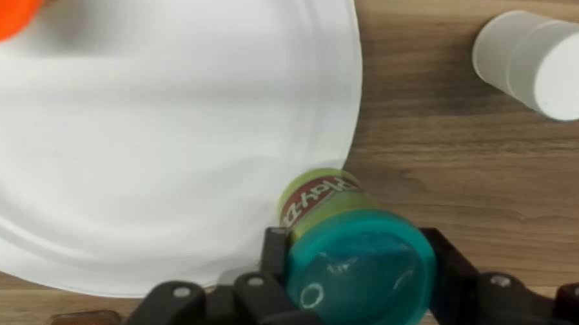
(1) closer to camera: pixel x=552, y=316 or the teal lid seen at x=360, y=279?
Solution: pixel x=552, y=316
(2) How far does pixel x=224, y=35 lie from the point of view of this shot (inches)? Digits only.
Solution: 8.3
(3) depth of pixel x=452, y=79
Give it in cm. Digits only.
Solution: 23.0
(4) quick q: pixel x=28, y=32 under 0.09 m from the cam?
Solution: No
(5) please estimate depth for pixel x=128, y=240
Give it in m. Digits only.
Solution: 0.250
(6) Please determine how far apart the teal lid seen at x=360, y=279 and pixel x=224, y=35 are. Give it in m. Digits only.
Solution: 0.123
